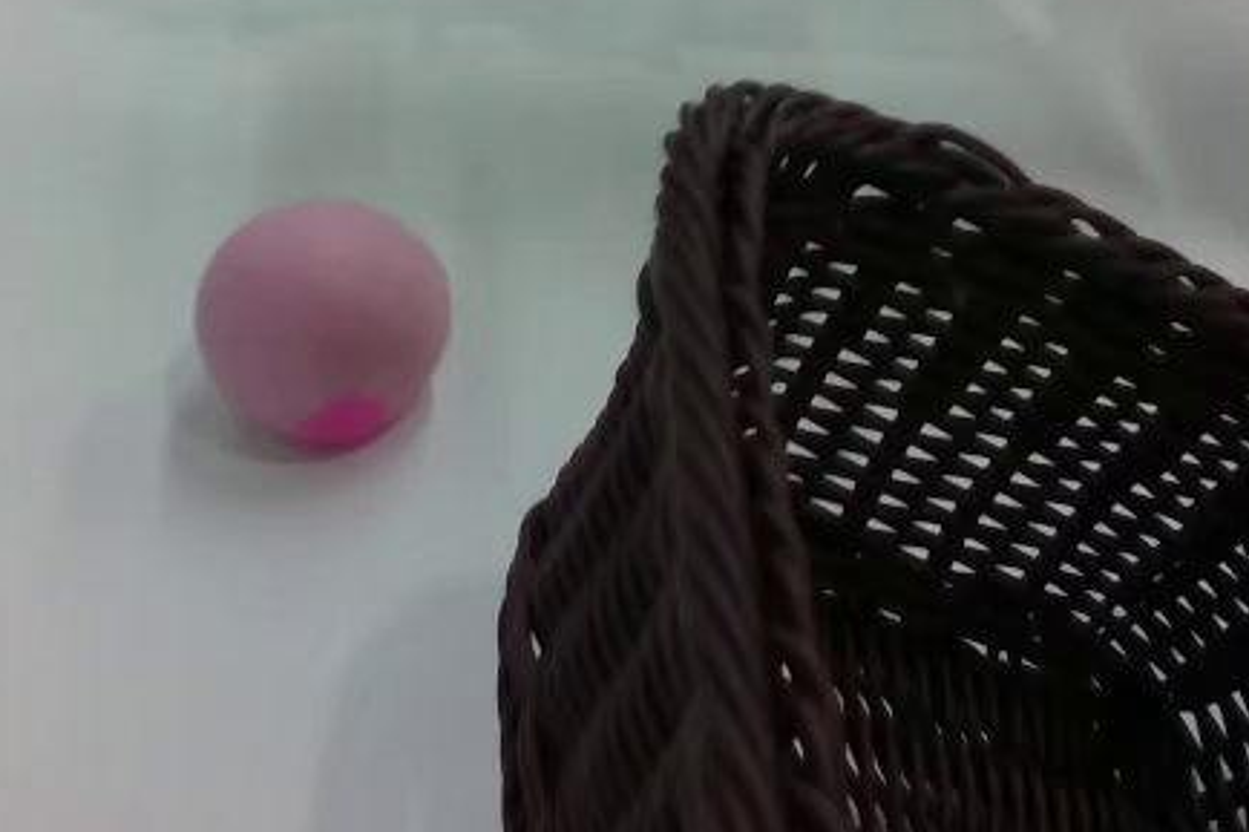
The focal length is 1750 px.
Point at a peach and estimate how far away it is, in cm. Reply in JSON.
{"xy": [318, 320], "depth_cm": 41.1}
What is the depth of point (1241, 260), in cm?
48.6
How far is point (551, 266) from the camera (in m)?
0.505
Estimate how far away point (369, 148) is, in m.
0.555
